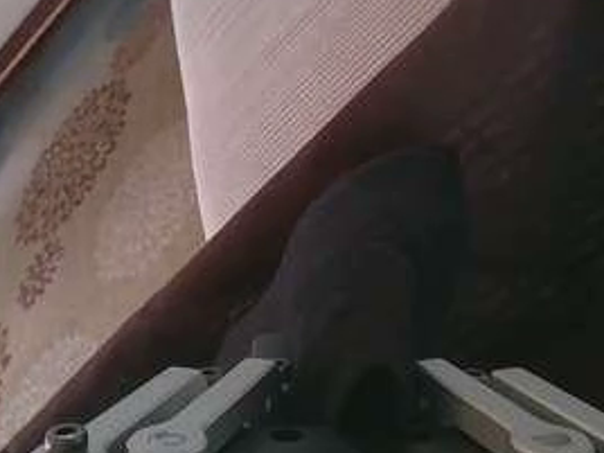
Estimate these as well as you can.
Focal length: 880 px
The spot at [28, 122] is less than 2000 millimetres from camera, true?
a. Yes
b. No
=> b. No
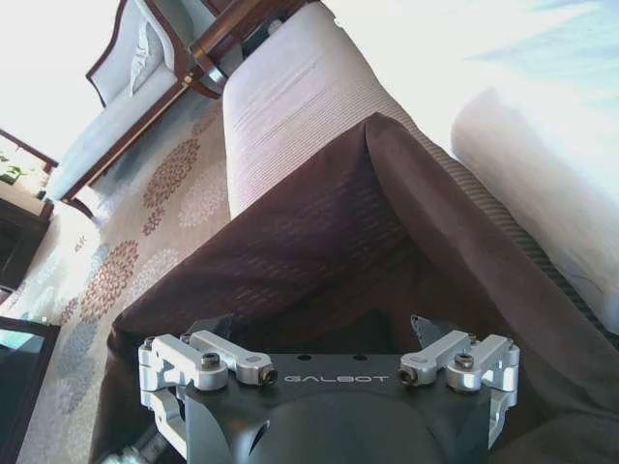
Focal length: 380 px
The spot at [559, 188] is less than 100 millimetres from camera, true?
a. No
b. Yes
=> a. No
